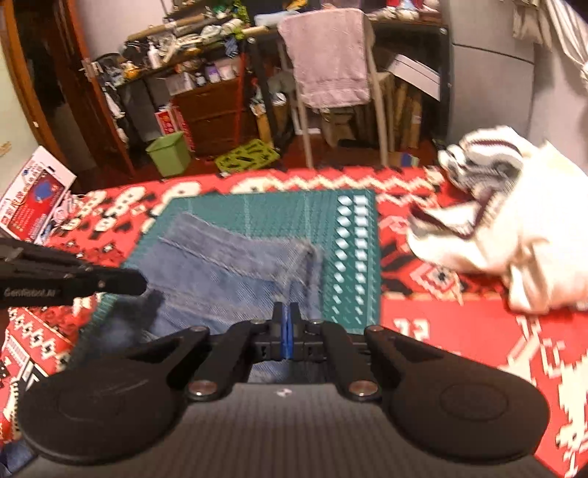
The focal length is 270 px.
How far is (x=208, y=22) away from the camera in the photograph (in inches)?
49.32

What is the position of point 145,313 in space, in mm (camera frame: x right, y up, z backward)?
(-123, -63, -216)

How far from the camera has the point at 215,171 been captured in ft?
5.08

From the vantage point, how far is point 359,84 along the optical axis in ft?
2.68

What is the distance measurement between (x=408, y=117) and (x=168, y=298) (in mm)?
1467

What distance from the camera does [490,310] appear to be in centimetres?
17.5

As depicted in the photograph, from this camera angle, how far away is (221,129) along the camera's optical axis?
62.53 inches

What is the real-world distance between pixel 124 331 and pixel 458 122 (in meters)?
1.50

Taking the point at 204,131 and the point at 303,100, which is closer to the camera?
the point at 303,100

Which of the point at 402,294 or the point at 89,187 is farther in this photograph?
the point at 89,187

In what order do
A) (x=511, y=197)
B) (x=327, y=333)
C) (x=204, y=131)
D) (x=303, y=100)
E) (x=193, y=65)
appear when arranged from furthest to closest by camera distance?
1. (x=204, y=131)
2. (x=193, y=65)
3. (x=303, y=100)
4. (x=511, y=197)
5. (x=327, y=333)

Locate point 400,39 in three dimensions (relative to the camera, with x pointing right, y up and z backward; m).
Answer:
(0.584, 1.014, -0.991)

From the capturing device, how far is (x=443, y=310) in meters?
0.19

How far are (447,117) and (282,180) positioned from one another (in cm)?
123.4

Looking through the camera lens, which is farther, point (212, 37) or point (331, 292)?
point (212, 37)

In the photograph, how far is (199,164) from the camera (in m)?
1.70

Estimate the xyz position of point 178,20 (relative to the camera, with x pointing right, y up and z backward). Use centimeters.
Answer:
(-69.8, 147.6, -127.1)

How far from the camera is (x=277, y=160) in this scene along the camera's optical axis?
146.2 cm

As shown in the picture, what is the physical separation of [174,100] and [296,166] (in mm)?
952

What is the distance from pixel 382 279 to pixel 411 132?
54.42 inches

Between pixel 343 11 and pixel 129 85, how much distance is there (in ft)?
6.23

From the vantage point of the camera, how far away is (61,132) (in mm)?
2110

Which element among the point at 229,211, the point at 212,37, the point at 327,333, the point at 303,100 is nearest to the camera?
the point at 327,333
